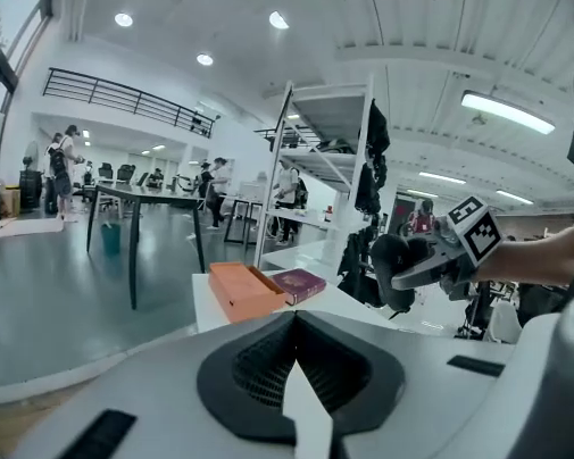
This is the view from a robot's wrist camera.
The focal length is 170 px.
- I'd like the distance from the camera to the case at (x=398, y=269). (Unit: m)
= 0.232
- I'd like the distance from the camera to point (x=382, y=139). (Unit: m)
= 1.073
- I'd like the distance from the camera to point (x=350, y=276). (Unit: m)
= 1.397
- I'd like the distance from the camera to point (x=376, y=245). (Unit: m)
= 0.249
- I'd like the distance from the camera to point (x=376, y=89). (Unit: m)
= 1.857
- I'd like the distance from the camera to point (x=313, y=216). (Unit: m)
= 1.148
